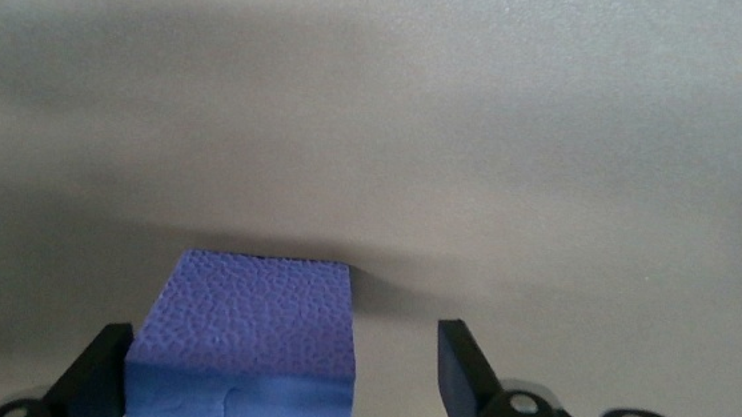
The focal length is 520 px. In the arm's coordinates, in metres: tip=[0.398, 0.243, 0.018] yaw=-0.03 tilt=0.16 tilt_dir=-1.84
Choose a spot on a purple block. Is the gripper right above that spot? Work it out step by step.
Purple block: at (240, 361)
Where the gripper would land: (287, 328)
Gap right in the image ≈ -0.009 m
Gap up in the image ≈ 0.012 m (measured in the arm's xy plane; from this camera angle, the point appears below the landing spot)
Image right, in the arm's axes = (cos(yaw), sin(yaw)) = (cos(-0.03), sin(-0.03)) = (1.000, -0.030)
Image up, in the arm's axes = (-sin(yaw), cos(yaw)) = (0.030, 1.000)
Move = gap right * image right + gap up * image up = -0.009 * (1.000, -0.030) + 0.012 * (0.030, 1.000) = (-0.009, 0.012) m
Goal = tip + move = (0.398, 0.243) + (-0.009, 0.012) = (0.389, 0.255) m
Distance to move = sqrt((-0.009)^2 + 0.012^2) = 0.015 m
Lined up (within 0.02 m)? 0.015 < 0.02, so yes
